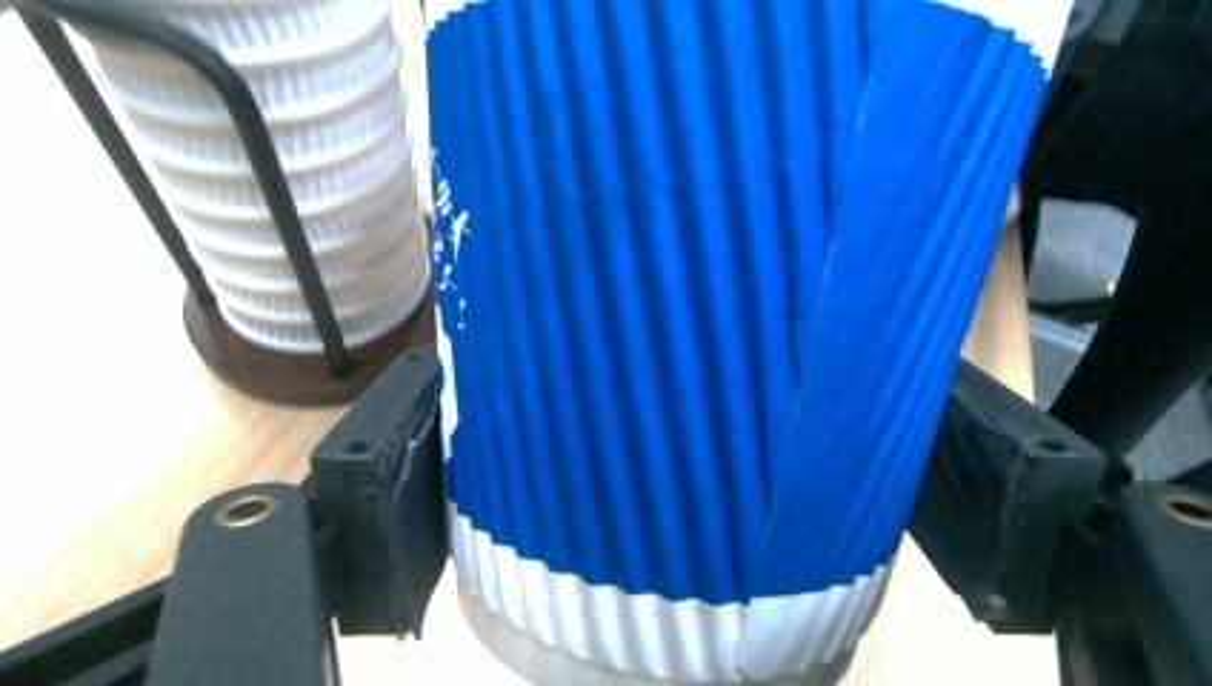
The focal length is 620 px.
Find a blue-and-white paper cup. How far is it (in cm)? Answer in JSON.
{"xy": [724, 167], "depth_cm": 4.6}
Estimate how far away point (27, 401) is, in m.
0.21
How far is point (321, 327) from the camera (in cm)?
19.8
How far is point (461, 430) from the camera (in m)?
0.07
